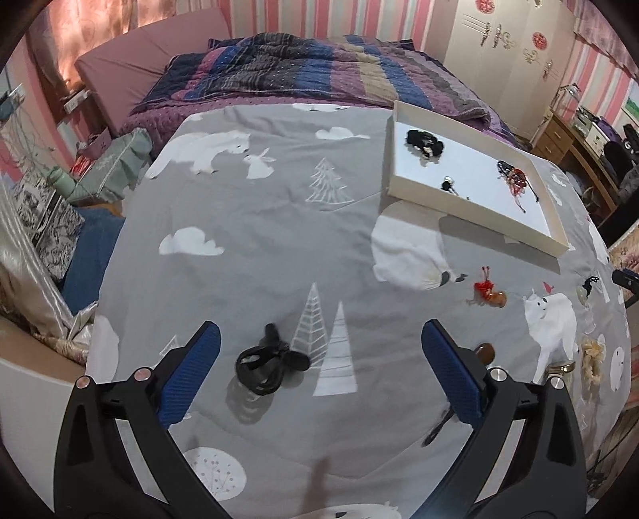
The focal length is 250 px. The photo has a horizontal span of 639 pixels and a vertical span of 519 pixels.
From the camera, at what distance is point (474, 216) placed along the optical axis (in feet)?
0.875

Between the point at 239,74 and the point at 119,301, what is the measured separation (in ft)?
4.509

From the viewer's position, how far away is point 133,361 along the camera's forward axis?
16.7 cm

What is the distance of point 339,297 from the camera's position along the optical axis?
0.219 meters

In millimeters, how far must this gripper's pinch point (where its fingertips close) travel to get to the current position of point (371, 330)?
93

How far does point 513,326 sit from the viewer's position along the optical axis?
0.686 feet

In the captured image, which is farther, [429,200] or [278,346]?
[429,200]

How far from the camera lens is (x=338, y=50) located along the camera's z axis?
1.237m

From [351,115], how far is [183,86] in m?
1.233

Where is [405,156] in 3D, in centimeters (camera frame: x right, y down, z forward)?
(13.0, -14.7, 33.3)

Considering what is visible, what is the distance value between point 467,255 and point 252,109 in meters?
0.416

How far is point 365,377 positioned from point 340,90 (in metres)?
1.139

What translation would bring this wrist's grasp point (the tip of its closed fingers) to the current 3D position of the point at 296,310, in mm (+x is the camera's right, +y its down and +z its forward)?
(-19, 13, 80)

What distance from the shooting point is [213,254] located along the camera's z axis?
0.755 feet

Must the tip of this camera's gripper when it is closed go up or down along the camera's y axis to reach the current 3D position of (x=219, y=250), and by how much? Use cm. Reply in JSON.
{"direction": "up", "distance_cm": 3.9}

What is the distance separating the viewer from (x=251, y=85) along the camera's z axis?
950 mm

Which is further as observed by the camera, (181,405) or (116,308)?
(116,308)

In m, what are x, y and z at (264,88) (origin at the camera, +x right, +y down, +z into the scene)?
(-0.253, -0.775, 0.947)

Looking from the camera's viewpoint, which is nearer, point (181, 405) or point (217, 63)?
point (181, 405)

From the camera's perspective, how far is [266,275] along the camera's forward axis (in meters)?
0.224

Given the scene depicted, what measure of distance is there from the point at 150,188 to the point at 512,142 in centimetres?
156.4

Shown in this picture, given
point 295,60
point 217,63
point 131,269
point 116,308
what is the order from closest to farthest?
point 116,308, point 131,269, point 217,63, point 295,60

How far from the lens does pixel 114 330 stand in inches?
7.04

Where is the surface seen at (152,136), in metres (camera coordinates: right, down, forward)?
(-0.833, -0.591, 0.926)

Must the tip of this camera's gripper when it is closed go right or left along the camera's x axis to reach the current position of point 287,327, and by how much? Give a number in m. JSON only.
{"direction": "left", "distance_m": 0.026}

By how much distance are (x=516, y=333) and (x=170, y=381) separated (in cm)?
31.3

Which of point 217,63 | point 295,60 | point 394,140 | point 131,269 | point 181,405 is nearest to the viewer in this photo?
point 181,405
